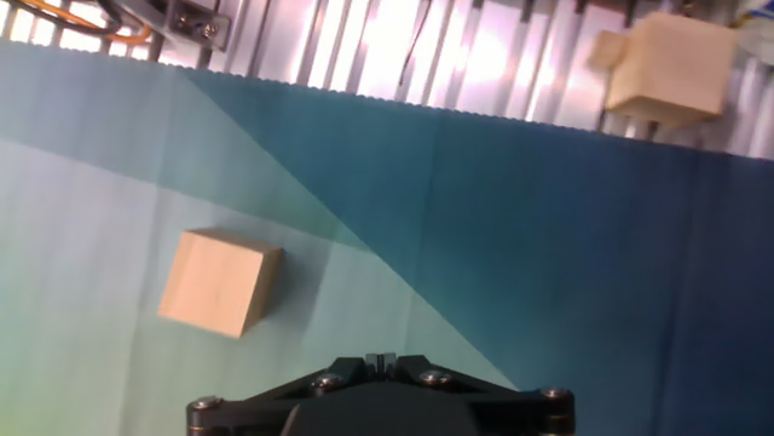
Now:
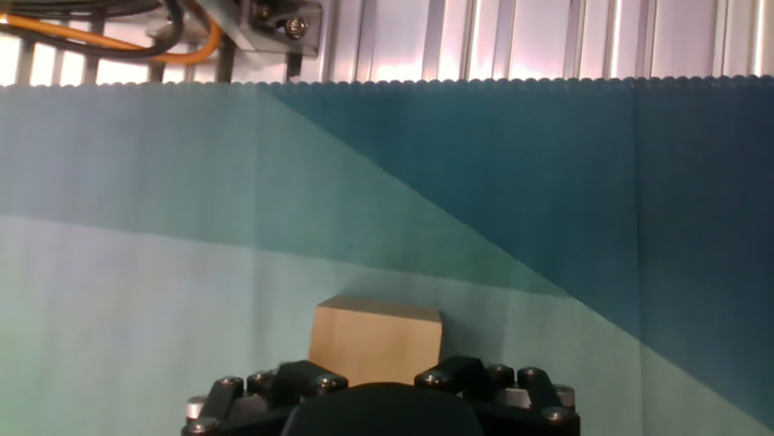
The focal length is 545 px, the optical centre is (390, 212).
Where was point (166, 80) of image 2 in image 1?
[111, 53]
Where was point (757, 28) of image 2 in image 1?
[537, 86]
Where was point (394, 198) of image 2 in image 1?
[263, 165]
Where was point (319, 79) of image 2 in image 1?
[222, 70]
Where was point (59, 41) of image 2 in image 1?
[37, 11]
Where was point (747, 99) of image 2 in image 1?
[518, 136]
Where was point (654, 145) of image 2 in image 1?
[448, 158]
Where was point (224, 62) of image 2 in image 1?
[155, 46]
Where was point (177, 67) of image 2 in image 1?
[121, 44]
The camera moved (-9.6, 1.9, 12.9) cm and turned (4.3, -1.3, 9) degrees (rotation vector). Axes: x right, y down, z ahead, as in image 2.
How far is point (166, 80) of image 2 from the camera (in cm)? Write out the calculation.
Match in image 1: (111, 53)
Lens distortion: small
Corrected for the turn = (111, 53) rotated by (-4.3, 1.3, -9) degrees = (113, 141)
Parallax in y = 141 - 80 = 61 px
Pixels from centre = 141 - 212 = -71 px
Depth = (focal length * move down - pixels from centre * move ahead) / parallax = (545 * 1.9 - (-71) * 12.9) / 61 = (1035.5 - (-915.9)) / 61 = 1951.4 / 61 = 32.0 cm
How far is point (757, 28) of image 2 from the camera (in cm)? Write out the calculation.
Match in image 1: (537, 86)
Lens distortion: small
Corrected for the turn = (537, 86) rotated by (-4.3, 1.3, -9) degrees = (530, 106)
Parallax in x = 530 - 757 = -227 px
Pixels from centre = 530 - 390 = 140 px
Depth = (focal length * move right - pixels from centre * move ahead) / parallax = (545 * (-9.6) - 140 * 12.9) / (-227) = (-5232 - 1806) / (-227) = -7038 / (-227) = 31.0 cm
